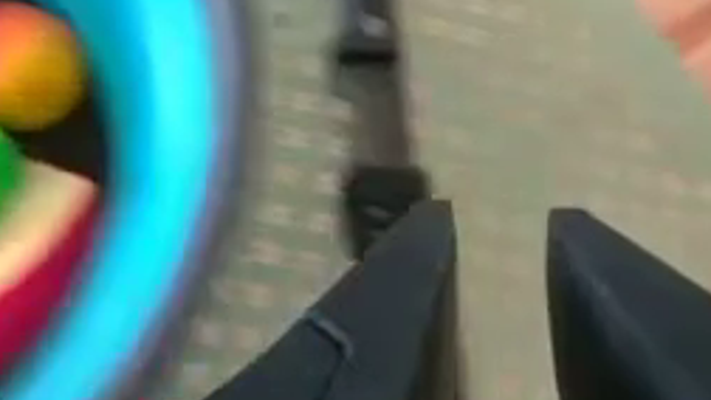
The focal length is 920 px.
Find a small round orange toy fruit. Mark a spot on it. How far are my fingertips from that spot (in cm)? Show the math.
Where the fingertips would meet: pixel (499, 259), depth ≈ 11.0 cm
Small round orange toy fruit: pixel (18, 52), depth ≈ 22.0 cm
Ahead = object depth - fingertip depth = 22.0 - 11.0 = 11.0 cm
Right of the fingertips ≈ -10.6 cm
Down from the fingertips ≈ -3.1 cm
Total distance = sqrt(ahead^2 + right^2 + down^2) = sqrt(11.0^2 + (-10.6)^2 + (-3.1)^2) = 15.6 cm
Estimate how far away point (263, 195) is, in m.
0.240
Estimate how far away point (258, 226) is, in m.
0.237
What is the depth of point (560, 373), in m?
0.098
